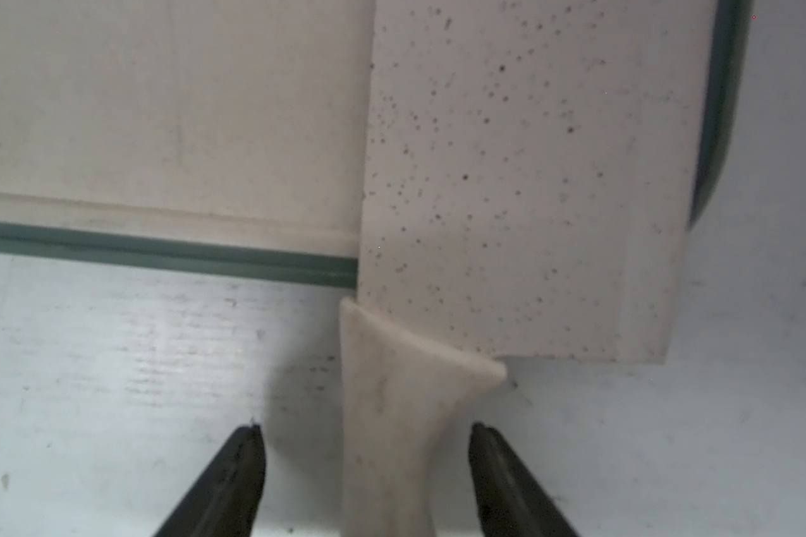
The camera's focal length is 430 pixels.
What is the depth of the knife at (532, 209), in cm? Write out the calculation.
Real size: about 6.4 cm
Endpoints: (364, 193), (687, 224)
Apparent size = sqrt((687 - 364)^2 + (224 - 193)^2) = 324 px
Depth = focal length * real size / apparent size = 430 * 6.4 / 324 = 8.5 cm
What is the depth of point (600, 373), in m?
0.10
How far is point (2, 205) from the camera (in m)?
0.09
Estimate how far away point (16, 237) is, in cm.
9.6
